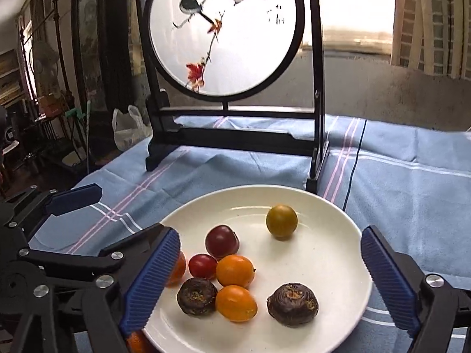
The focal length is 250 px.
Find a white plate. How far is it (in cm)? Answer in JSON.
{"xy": [321, 256], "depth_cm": 26.7}
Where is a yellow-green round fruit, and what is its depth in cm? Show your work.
Location: (282, 217)
Edge pixels: (269, 211), (294, 231)
Span in pixels = sqrt((294 - 269)^2 + (231 - 211)^2) = 32 px
True span ≈ 3.8 cm
Depth = focal length * true span / span in pixels = 250 * 3.8 / 32 = 29.7 cm
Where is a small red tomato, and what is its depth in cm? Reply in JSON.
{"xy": [202, 265], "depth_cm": 24.2}
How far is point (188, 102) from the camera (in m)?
1.277
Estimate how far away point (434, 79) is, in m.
0.829
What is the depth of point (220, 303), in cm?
19.8
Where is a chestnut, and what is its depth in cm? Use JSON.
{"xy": [293, 302], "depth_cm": 19.7}
